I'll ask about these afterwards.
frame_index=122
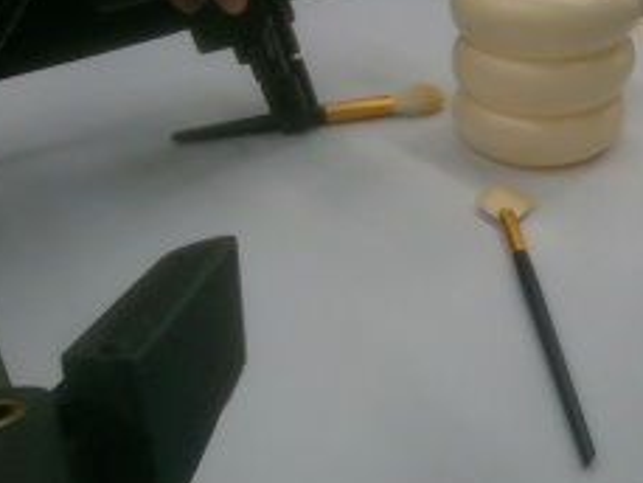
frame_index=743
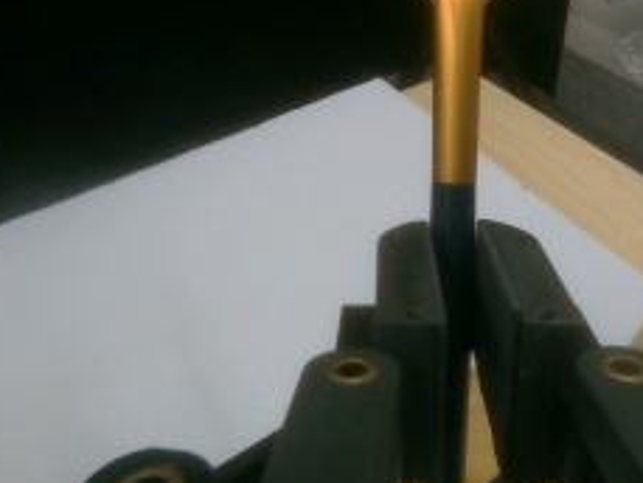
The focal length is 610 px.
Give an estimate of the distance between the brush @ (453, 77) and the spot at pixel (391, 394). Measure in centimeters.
4.2 cm.
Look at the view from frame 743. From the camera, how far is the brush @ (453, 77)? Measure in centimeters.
8.0 cm.
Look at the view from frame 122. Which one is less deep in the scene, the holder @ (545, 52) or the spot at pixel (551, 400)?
The spot at pixel (551, 400).
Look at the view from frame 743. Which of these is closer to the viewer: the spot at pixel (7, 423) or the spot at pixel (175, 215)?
The spot at pixel (7, 423).
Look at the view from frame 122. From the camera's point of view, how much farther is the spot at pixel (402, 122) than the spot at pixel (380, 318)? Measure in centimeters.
14.0 cm.
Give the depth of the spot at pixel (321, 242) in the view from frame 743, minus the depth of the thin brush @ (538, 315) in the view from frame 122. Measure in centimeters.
16.5 cm.
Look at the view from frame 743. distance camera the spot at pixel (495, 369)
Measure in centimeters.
8.1 cm.
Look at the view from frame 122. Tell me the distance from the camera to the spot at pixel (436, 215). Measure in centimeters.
31.8 cm.
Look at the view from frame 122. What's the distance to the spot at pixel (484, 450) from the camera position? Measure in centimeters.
20.6 cm.
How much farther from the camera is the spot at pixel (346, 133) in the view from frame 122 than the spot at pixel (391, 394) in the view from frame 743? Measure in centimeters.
33.7 cm.
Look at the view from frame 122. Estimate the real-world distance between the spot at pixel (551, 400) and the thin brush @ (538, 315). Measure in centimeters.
3.8 cm.
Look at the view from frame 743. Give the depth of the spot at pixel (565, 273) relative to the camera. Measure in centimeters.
35.8 cm.
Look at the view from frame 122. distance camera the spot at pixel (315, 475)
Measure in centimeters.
21.0 cm.
